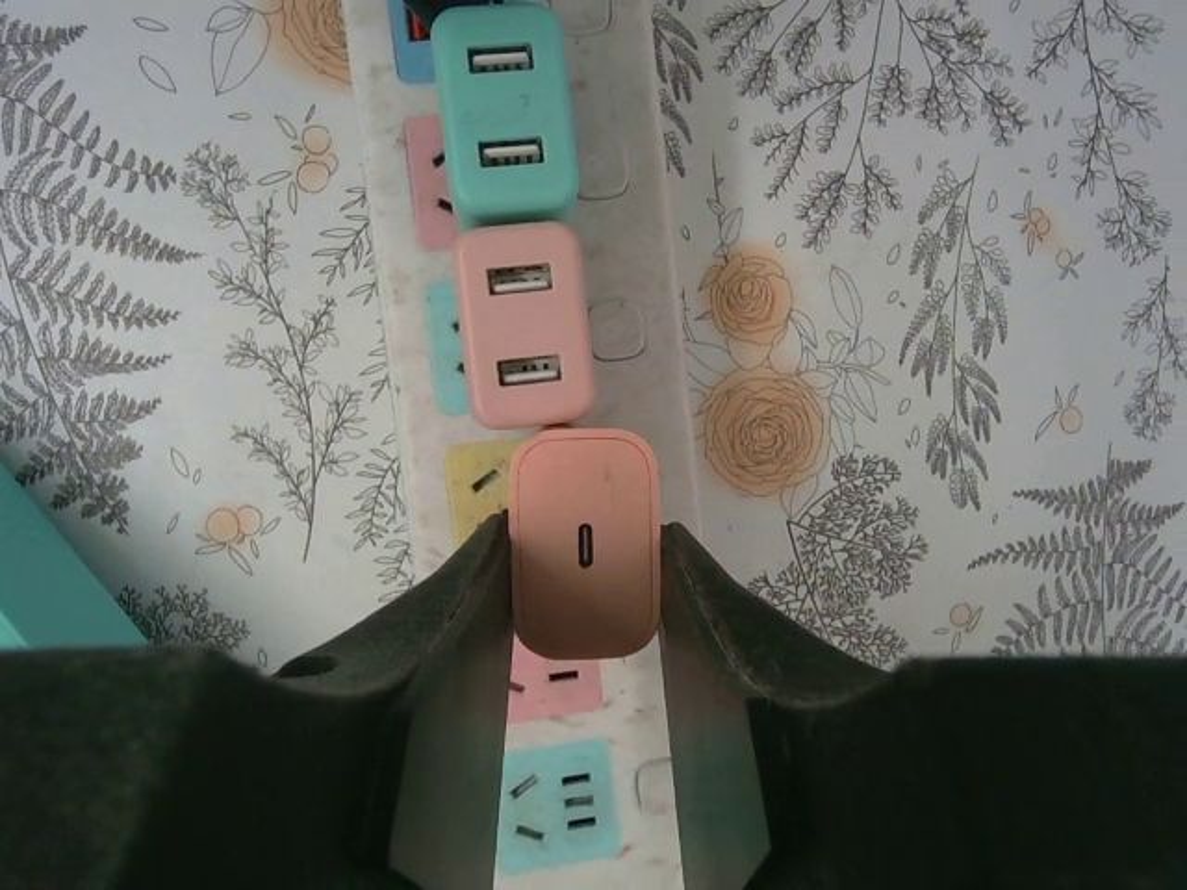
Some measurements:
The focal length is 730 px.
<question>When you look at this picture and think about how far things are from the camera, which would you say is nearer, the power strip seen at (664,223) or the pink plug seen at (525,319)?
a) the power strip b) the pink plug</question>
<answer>b</answer>
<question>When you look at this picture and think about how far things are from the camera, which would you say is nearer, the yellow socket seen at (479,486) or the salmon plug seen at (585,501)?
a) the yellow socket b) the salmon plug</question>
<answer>b</answer>
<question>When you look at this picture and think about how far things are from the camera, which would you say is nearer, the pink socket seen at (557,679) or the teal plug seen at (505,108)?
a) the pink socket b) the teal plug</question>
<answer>b</answer>
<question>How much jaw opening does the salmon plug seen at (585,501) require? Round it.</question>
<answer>3 centimeters</answer>
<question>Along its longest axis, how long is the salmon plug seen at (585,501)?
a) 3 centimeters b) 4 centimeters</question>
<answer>b</answer>
